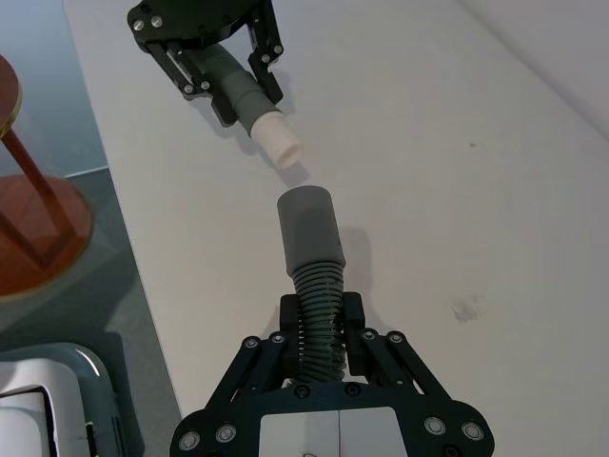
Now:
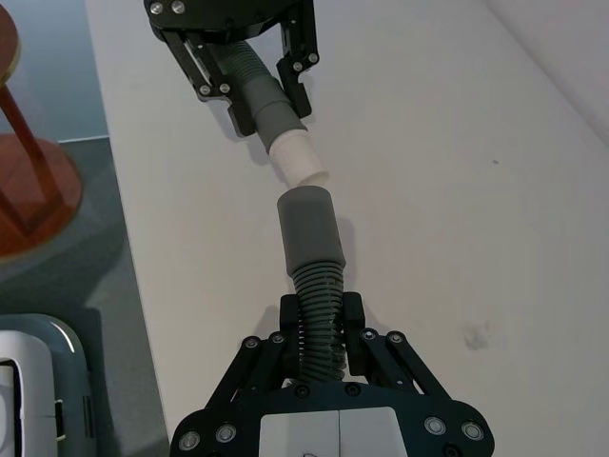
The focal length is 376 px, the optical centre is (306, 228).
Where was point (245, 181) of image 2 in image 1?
[237, 181]
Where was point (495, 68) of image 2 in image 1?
[466, 51]
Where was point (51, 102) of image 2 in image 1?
[55, 139]
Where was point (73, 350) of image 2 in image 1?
[98, 374]
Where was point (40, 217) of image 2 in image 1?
[55, 250]
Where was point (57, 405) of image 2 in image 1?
[88, 427]
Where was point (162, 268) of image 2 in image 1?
[166, 267]
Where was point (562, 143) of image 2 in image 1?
[539, 113]
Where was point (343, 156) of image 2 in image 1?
[327, 149]
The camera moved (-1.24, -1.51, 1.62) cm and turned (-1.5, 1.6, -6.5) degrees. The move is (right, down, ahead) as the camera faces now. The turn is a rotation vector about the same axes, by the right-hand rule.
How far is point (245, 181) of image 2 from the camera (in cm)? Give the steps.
Same point in image 1: (237, 181)
Lens distortion: small
Without the rotation = (237, 181) rotated by (1.5, -1.6, 6.5) degrees = (232, 163)
Disparity in y = 163 − 181 = -18 px
Pixels from centre = 163 − 228 = -65 px
Depth = (focal length × move down − pixels from centre × move ahead) ÷ disparity = (376 × (-1.51) − (-65) × 1.62) ÷ (-18) = (-567.76 − (-105.3)) ÷ (-18) = -462.46 ÷ (-18) = 25.7 cm
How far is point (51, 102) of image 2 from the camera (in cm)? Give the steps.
Same point in image 1: (55, 139)
Lens distortion: small
Without the rotation = (55, 139) rotated by (1.5, -1.6, 6.5) degrees = (50, 97)
Disparity in y = 97 − 102 = -5 px, too small to triangulate
Depth ≈ 95.2 cm
